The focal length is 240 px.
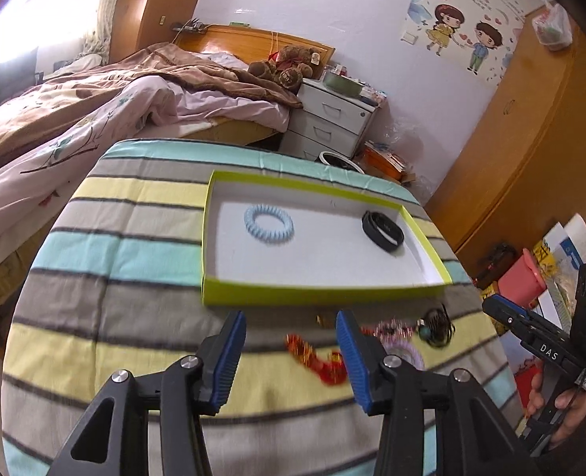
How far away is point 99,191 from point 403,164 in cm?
160.8

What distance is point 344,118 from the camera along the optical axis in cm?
110.2

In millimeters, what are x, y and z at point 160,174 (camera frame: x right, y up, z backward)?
(-170, 84, -272)

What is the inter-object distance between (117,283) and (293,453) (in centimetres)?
18.2

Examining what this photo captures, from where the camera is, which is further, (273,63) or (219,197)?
(273,63)

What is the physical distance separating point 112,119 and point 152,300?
501 mm

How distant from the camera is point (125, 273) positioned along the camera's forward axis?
0.540 ft

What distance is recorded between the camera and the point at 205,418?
0.115 metres

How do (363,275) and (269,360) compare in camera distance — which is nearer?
(269,360)

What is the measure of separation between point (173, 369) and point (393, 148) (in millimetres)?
1671

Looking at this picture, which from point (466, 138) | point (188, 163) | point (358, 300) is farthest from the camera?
point (466, 138)

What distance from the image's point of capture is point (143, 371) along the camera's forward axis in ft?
0.396

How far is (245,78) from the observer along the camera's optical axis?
1071 millimetres

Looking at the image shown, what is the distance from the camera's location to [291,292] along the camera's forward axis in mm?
181

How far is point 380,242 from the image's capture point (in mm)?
301

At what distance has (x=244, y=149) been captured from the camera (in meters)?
0.369

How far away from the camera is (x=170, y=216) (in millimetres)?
229

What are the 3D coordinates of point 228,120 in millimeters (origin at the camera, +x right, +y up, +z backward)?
(-246, 452, -832)

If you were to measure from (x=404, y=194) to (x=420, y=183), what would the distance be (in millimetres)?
1278

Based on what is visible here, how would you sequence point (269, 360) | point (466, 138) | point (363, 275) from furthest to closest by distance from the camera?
point (466, 138) → point (363, 275) → point (269, 360)

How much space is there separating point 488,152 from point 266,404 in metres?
1.354

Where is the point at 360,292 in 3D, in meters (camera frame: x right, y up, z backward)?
(0.059, -0.047, -0.202)

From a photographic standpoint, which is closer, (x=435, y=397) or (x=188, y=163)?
(x=435, y=397)
